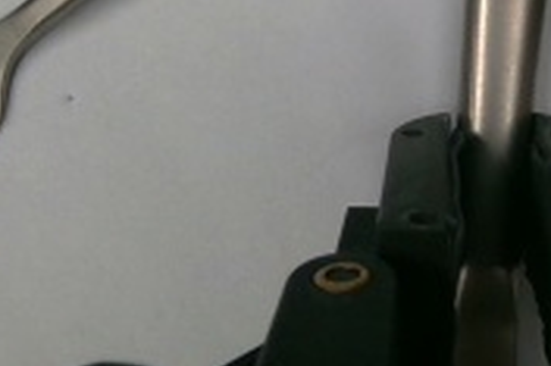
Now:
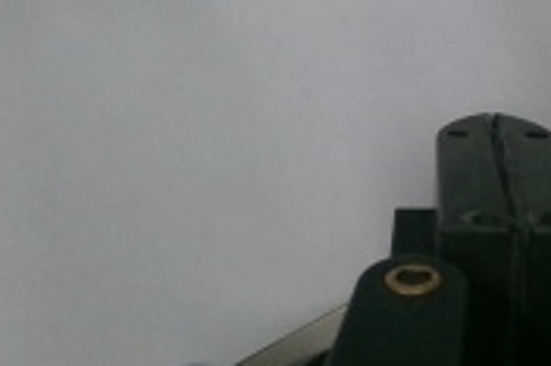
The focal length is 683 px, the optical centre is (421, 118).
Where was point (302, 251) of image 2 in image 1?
out of view
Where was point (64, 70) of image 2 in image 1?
out of view
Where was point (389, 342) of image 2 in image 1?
on the gripper
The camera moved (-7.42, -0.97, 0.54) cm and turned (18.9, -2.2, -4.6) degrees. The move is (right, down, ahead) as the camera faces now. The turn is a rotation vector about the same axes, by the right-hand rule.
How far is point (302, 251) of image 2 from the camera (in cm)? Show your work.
Same point in image 1: out of view, so can't triangulate
Depth: about 11.0 cm
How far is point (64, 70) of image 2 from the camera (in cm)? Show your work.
Same point in image 1: out of view, so can't triangulate
Depth: about 12.2 cm
